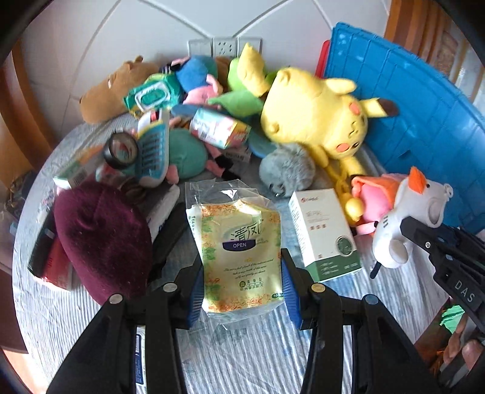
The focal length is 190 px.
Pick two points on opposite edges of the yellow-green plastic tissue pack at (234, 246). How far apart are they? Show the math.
Actual span ≈ 5.0 cm
Edges: (197, 248), (280, 245)
Apparent span = √((280 − 197)² + (248 − 245)²) = 83 px
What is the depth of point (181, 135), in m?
0.264
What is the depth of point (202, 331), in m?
0.199
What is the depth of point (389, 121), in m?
0.274
